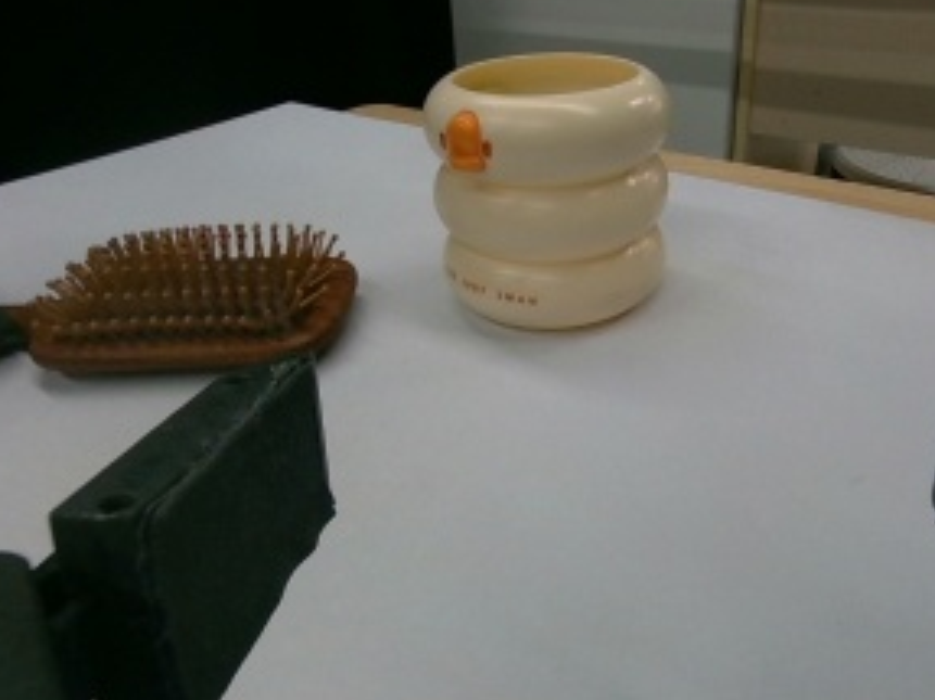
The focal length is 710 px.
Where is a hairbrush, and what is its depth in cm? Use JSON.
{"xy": [206, 297], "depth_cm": 29.1}
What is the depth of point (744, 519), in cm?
21.4
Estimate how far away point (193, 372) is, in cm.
29.2
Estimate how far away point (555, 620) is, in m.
0.188
